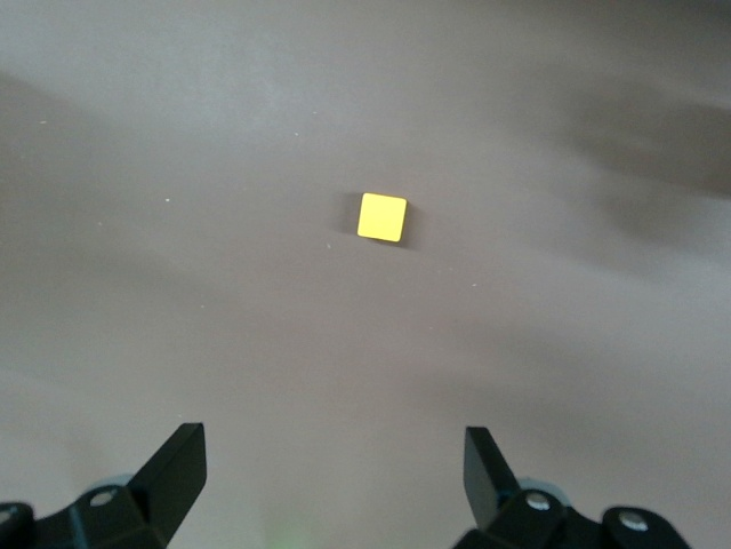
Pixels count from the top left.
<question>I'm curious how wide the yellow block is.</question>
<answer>~52mm</answer>
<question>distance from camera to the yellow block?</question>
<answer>~515mm</answer>
